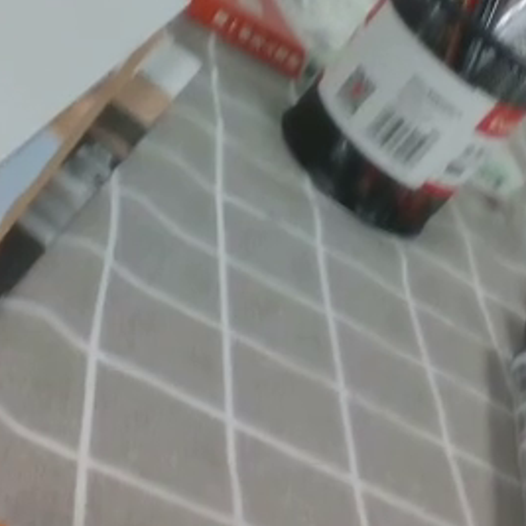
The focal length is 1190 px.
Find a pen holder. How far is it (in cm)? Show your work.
Position in the image: (394, 129)
Opposite edges: (340, 203), (481, 28)
Span in the image = sqrt((481 - 340)**2 + (203 - 28)**2) = 225 px
True span ~ 9.5 cm
Depth = focal length * true span / span in the image = 1190 * 9.5 / 225 = 50.2 cm
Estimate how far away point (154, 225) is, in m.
0.408
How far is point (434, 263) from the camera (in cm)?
52.1
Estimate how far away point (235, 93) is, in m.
0.527
